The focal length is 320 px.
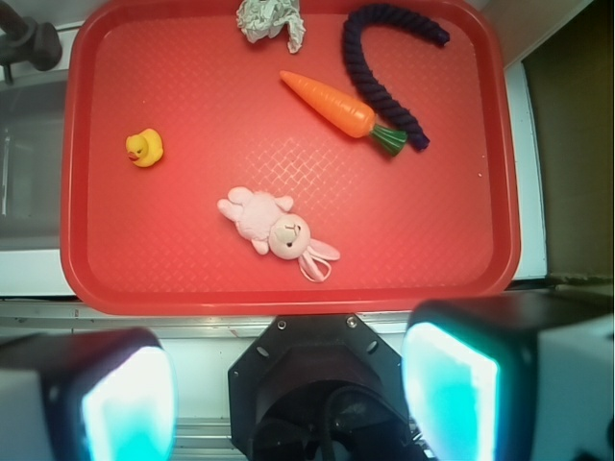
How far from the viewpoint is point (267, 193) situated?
0.285 meters

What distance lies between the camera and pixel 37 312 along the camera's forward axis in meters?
0.280

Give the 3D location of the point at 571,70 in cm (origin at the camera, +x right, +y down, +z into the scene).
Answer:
(25.2, -14.9, 25.4)

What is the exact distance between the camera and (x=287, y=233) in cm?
25.1

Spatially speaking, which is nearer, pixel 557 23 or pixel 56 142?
pixel 557 23

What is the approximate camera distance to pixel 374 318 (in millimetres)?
278

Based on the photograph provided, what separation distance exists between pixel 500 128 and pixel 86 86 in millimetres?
391

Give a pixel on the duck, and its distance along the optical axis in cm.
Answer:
(144,148), 27.0 cm

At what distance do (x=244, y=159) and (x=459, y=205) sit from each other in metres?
0.202

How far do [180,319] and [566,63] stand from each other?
0.422m

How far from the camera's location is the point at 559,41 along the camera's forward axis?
261 mm

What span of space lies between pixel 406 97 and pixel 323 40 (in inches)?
3.82

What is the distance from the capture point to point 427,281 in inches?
11.12

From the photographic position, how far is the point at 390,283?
28.2 centimetres

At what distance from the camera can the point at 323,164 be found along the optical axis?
288 millimetres

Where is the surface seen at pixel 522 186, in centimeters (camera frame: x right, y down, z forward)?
(22.4, -4.7, 29.5)

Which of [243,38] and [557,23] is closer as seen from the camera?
[557,23]
